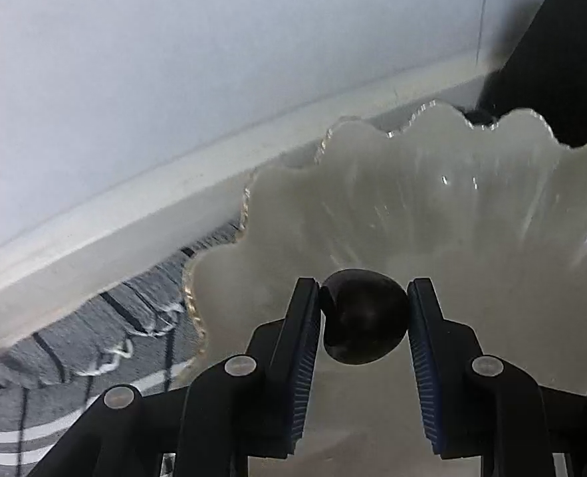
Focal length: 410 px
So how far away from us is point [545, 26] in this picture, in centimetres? 21.0
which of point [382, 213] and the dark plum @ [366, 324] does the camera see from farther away point [382, 213]
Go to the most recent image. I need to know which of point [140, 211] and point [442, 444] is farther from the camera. point [140, 211]
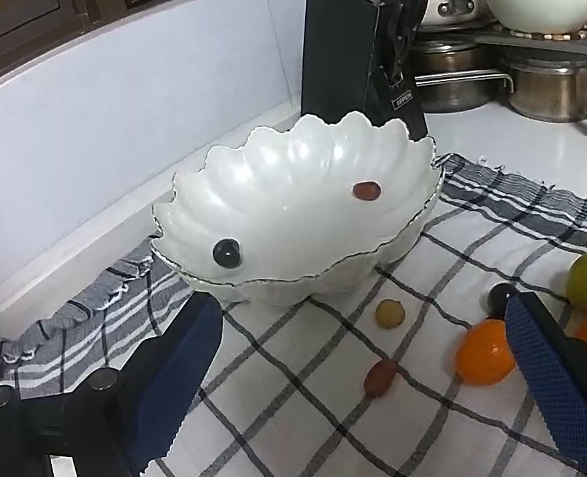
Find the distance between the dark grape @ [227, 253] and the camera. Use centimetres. 38.8
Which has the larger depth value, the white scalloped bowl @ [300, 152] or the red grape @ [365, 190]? white scalloped bowl
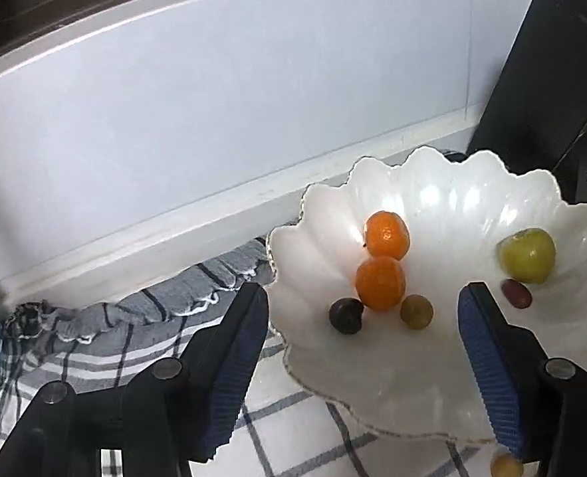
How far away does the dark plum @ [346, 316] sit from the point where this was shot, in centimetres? 31.2
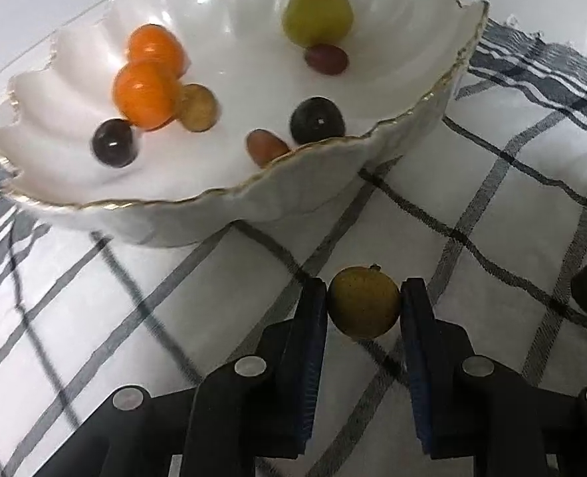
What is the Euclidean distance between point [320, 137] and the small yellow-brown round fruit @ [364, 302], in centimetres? 10.0
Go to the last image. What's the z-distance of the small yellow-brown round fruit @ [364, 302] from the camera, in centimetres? 11.4
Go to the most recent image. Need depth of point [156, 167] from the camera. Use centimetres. 22.3
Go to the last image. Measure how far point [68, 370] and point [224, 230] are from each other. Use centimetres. 10.4
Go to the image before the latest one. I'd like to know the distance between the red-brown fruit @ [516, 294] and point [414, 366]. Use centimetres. 10.5
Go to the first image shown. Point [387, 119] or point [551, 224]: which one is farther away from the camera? point [387, 119]
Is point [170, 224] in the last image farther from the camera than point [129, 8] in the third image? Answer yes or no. no
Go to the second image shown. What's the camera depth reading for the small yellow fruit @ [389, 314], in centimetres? 29.7
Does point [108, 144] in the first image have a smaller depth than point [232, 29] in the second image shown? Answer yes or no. yes
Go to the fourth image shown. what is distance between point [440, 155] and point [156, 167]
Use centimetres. 15.7
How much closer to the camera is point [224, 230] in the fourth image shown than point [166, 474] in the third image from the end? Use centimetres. 5.3
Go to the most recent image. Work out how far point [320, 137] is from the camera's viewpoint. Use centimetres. 18.8
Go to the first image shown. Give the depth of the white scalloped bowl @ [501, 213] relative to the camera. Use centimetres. 23.8
